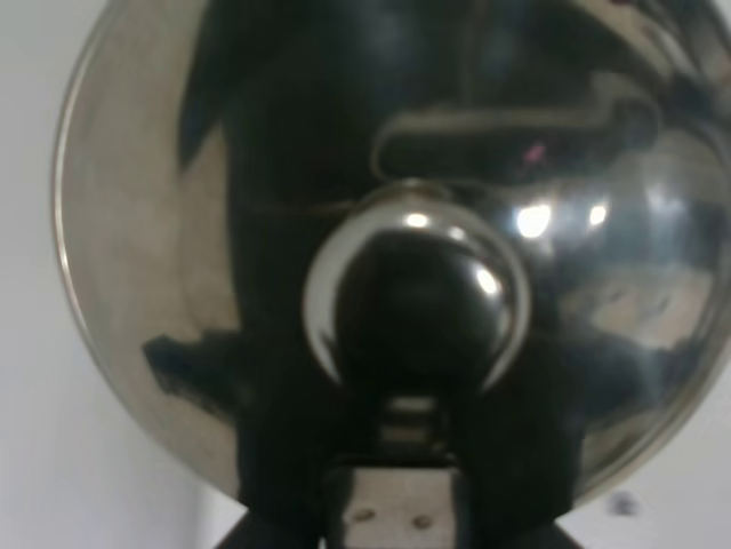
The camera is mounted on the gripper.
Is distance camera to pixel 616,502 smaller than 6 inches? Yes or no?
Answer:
no
